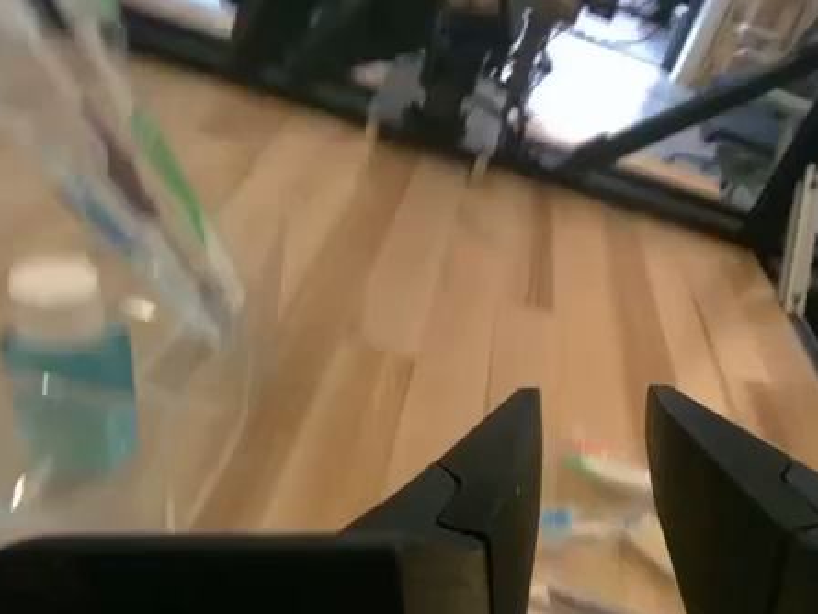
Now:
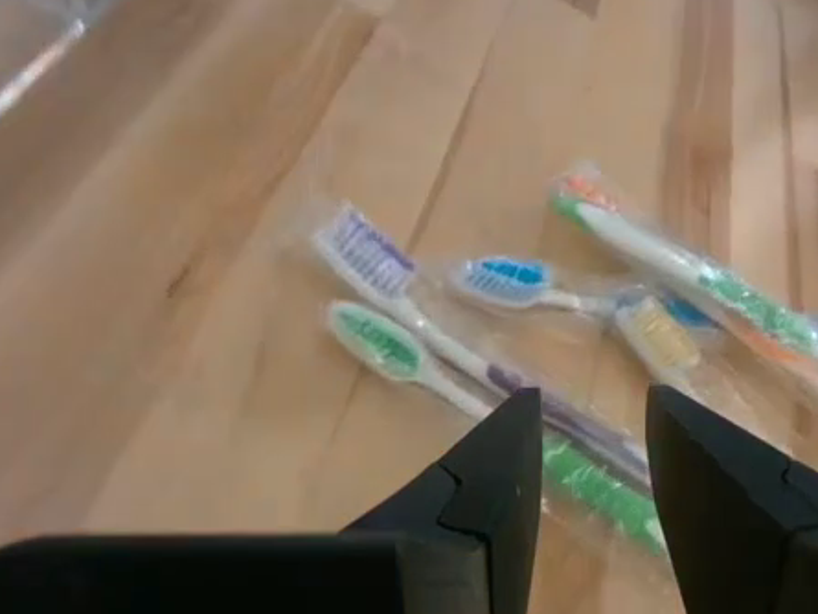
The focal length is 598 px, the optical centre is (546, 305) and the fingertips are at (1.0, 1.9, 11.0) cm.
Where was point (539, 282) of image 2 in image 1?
[568, 521]
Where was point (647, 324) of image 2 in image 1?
[649, 533]
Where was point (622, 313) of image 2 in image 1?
[630, 528]
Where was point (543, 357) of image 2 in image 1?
[583, 577]
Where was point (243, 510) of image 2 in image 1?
out of view
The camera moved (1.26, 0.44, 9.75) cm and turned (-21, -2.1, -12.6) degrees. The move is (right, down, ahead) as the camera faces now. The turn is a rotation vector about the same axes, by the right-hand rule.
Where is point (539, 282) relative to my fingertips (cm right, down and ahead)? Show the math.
Match in image 1: (568, 521)
Lens distortion: small
Without the rotation = (568, 521) rotated by (21, 2.1, 12.6) degrees = (567, 297)
Disparity in x = 567 - 539 = 28 px
Pixels from centre = 567 - 546 = 21 px
Depth = (focal length * move right - pixels from centre * move ahead) / disparity = (598 * 1.26 - 21 * 9.75) / 28 = (753.48 - 204.75) / 28 = 548.73 / 28 = 19.6 cm
Right of the camera = (x - centre x) * depth / focal length = (539 - 546) * 19.6 / 598 = -0.2 cm
Down from the camera = (y - centre y) * depth / focal length = (282 - 305) * 19.6 / 598 = -0.8 cm
From the fingertips = (right, down, depth) - fingertips = (-0.2, -0.8, 19.6) - (1.0, 1.9, 11.0) = (-1.2, -2.7, 8.6) cm
If I closed now, would that point be between the fingertips? no
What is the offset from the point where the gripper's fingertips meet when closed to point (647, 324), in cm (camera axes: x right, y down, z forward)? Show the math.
Match in image 1: (649, 533)
Lens distortion: small
Without the rotation = (649, 533) rotated by (21, 2.1, 12.6) degrees = (638, 324)
Disparity in x = 638 - 647 = -9 px, too small to triangulate
Depth by eye: about 21.4 cm
Right of the camera = (x - centre x) * depth / focal length = (647 - 546) * 21.4 / 598 = 3.6 cm
Down from the camera = (y - centre y) * depth / focal length = (324 - 305) * 21.4 / 598 = 0.7 cm
From the fingertips = (right, down, depth) - fingertips = (3.6, 0.7, 21.4) - (1.0, 1.9, 11.0) = (2.6, -1.2, 10.4) cm
If I closed now, would that point be between the fingertips? no
